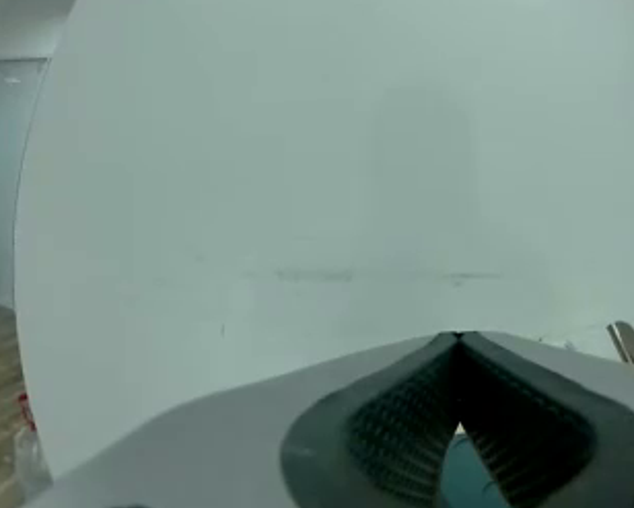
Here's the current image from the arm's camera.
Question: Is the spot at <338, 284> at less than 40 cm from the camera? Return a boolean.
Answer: false

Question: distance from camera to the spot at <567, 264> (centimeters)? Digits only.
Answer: 57.2

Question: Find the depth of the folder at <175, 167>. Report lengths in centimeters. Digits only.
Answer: no folder in this image

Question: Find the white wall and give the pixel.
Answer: <406, 134>

